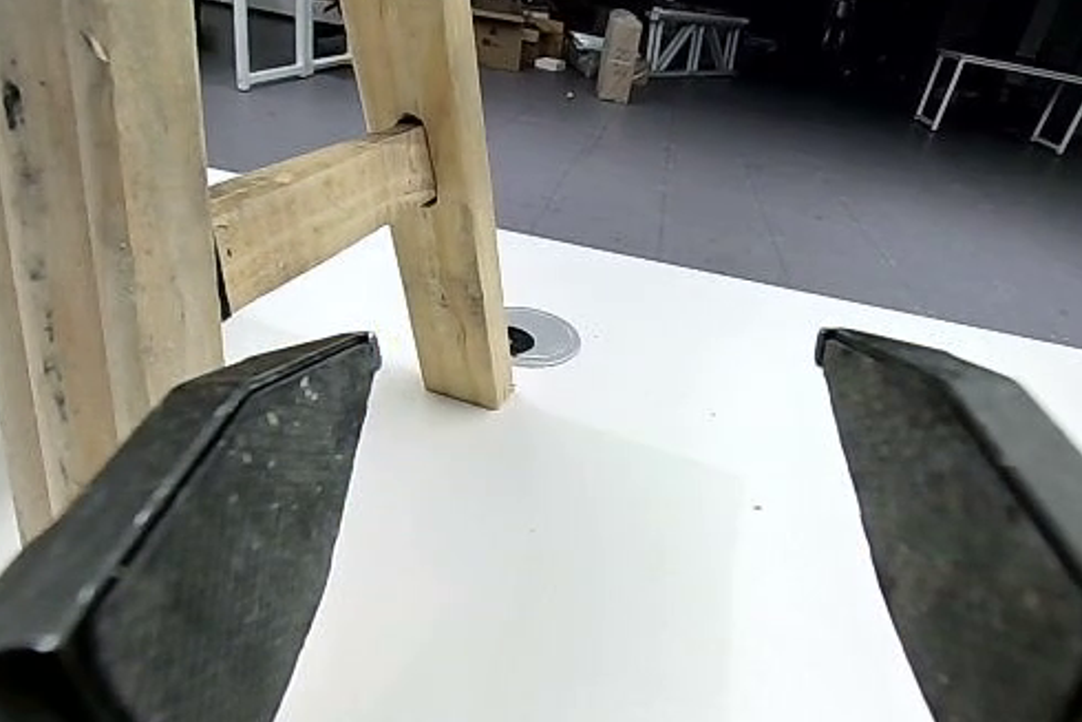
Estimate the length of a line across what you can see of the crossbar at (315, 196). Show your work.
Physical size ≈ 2.8 cm
Endpoints: (303, 156), (334, 255)
Apparent size = √((334 - 303)² + (255 - 156)²) = 104 px
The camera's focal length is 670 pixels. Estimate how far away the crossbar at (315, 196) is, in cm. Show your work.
Depth = focal length × physical size / apparent size = 670 × 2.8 / 104 = 18.0 cm
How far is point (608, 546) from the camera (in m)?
0.226
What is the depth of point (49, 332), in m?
0.130
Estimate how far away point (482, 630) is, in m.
0.191
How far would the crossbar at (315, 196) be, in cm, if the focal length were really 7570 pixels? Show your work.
Depth = focal length × physical size / apparent size = 7570 × 2.8 / 104 = 203.8 cm
